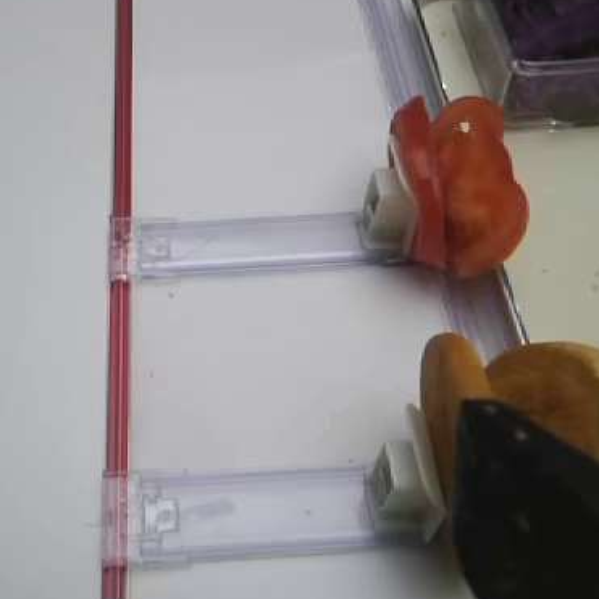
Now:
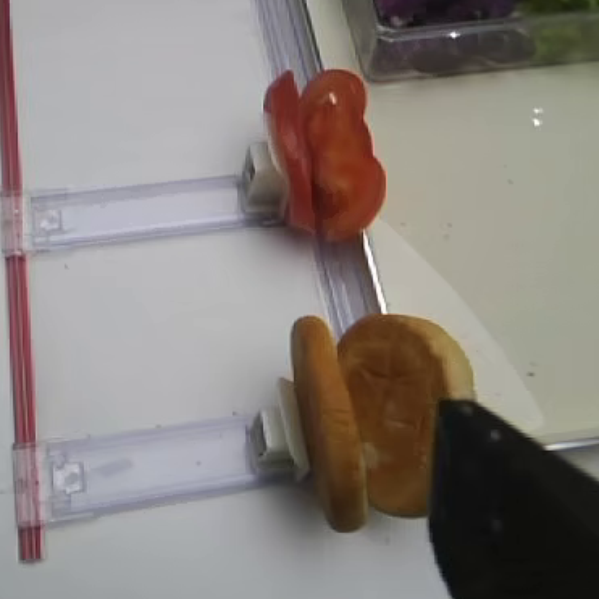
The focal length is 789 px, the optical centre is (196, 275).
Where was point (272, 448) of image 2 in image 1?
[399, 486]
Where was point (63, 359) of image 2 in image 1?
[163, 387]
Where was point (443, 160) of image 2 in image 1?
[586, 207]
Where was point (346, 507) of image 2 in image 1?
hidden
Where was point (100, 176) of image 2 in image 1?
[212, 209]
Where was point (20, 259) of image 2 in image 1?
[124, 284]
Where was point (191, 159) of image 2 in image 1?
[307, 195]
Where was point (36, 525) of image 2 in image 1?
[122, 565]
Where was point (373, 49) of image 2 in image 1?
[506, 92]
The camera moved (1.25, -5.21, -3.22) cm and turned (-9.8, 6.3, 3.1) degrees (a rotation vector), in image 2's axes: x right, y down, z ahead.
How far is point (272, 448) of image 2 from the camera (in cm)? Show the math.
In image 1: (399, 486)
Lens distortion: small
Without the rotation = (399, 486) rotated by (9.8, -6.3, -3.1) degrees = (311, 335)
Shift in y = 335 - 448 = -113 px
Pixels from centre = 335 - 275 = 60 px
Depth = (focal length * move down - pixels from centre * move ahead) / shift = (789 * (-5.21) - 60 * (-3.22)) / (-113) = (-4110.69 - (-193.2)) / (-113) = -3917.49 / (-113) = 34.7 cm
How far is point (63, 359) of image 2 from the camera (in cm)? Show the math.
In image 1: (163, 387)
Lens distortion: small
Without the rotation = (163, 387) rotated by (9.8, -6.3, -3.1) degrees = (78, 256)
Shift in y = 256 - 359 = -103 px
Pixels from centre = 256 - 275 = -19 px
Depth = (focal length * move down - pixels from centre * move ahead) / shift = (789 * (-5.21) - (-19) * (-3.22)) / (-103) = (-4110.69 - 61.18) / (-103) = -4171.87 / (-103) = 40.5 cm
